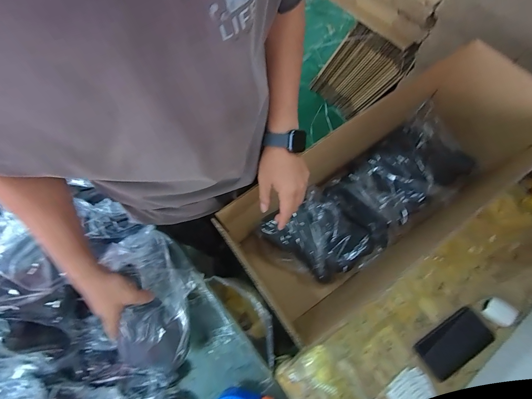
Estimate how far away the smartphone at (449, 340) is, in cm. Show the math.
Edge pixels: (425, 365), (482, 320)
Actual size across the line of sight ≈ 16.1 cm
Apparent size = √((482 - 425)² + (365 - 320)²) = 73 px
Focal length ≈ 250 px
Distance from the camera = focal length × actual size / apparent size = 250 × 16.1 / 73 = 55.1 cm
